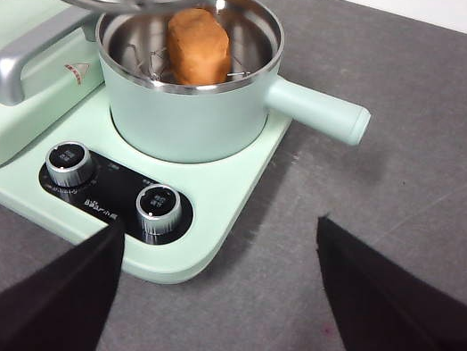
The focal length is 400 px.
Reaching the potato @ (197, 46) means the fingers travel 1.9 cm to the left, 2.0 cm up and 23.0 cm forward.
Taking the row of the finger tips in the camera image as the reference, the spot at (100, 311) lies below it.
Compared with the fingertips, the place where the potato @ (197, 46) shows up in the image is higher.
